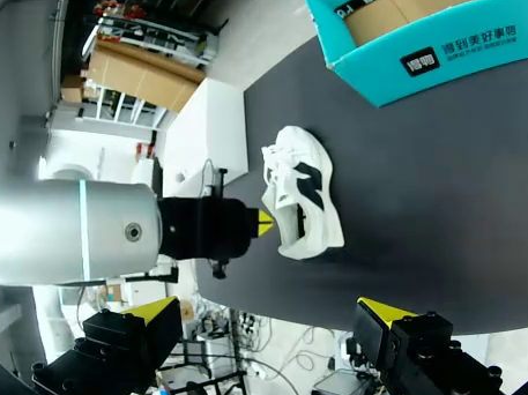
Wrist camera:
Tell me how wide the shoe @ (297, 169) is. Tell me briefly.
131 mm wide.
